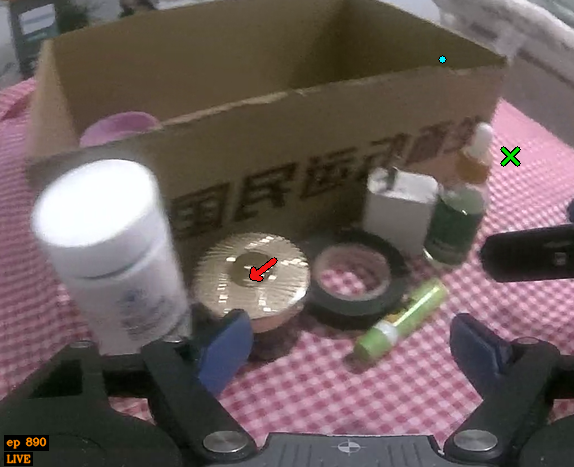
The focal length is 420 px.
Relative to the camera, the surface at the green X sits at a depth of 35.7cm.
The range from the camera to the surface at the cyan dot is 31.4cm.
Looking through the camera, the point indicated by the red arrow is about 20.2cm away.
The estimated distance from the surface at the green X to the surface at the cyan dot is 11.8cm.
